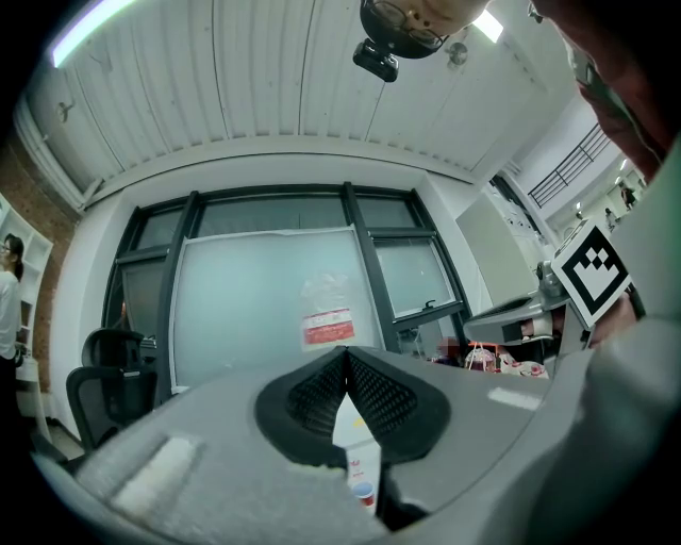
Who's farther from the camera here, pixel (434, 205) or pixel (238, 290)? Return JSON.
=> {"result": "pixel (434, 205)"}
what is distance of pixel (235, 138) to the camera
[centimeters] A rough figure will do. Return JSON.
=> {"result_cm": 112}
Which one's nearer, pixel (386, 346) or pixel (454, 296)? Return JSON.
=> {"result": "pixel (386, 346)"}
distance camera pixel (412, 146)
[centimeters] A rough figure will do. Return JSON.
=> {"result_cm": 159}
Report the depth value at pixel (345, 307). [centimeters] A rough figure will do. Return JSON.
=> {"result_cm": 54}
